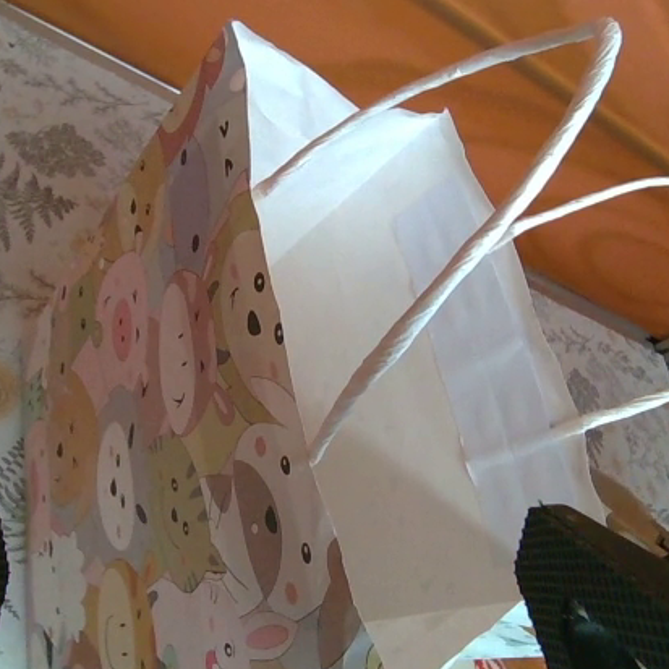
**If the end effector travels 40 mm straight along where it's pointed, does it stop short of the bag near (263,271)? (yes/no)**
yes

